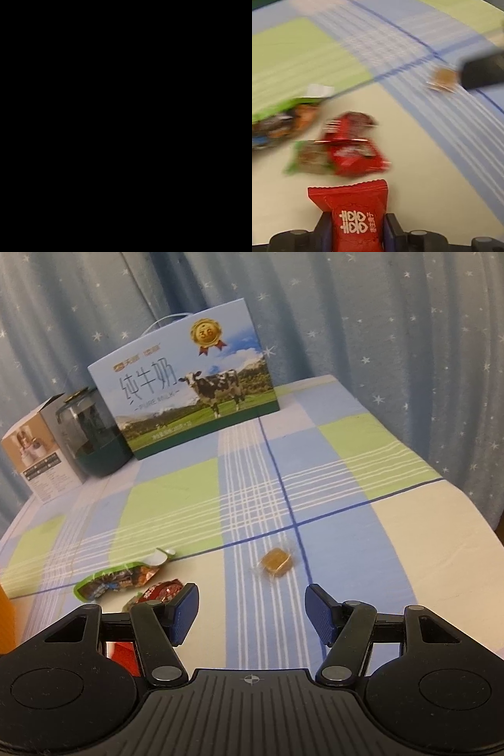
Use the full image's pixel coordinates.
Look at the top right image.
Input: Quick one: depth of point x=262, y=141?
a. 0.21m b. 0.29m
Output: a.
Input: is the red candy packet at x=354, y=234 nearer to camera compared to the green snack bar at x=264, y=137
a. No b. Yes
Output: b.
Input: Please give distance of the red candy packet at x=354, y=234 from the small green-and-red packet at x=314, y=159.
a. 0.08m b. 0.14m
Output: a.
